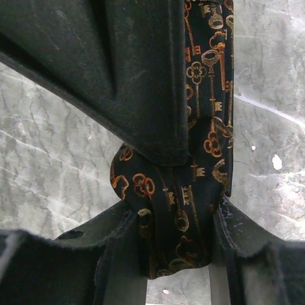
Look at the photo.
The lateral offset of the fabric at x=205, y=127 from the gripper fingertips is 1.1cm right.
